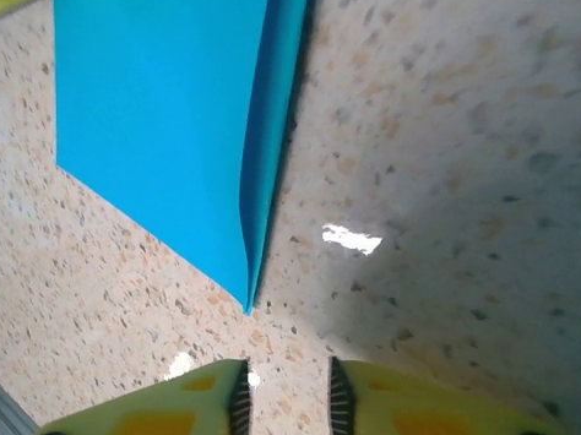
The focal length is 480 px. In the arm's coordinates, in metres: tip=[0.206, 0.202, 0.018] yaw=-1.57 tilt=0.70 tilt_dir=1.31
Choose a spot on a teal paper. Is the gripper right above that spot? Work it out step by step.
Teal paper: pixel (177, 49)
Where the gripper would land: (332, 349)
Error right in the image ≈ -0.043 m
Error up in the image ≈ 0.063 m
Image right, in the arm's axes = (cos(yaw), sin(yaw)) = (cos(-1.57), sin(-1.57)) = (0.001, -1.000)
Image up, in the arm's axes = (-sin(yaw), cos(yaw)) = (1.000, 0.001)
Move = error right × image right + error up × image up = -0.043 × (0.001, -1.000) + 0.063 × (1.000, 0.001) = (0.063, 0.043) m
Goal = tip + move = (0.206, 0.202) + (0.063, 0.043) = (0.269, 0.245) m
Length of the move = √(0.063² + 0.043²) = 0.076 m
Lined up (within 0.02 m)? 0.076 ≥ 0.02, so no
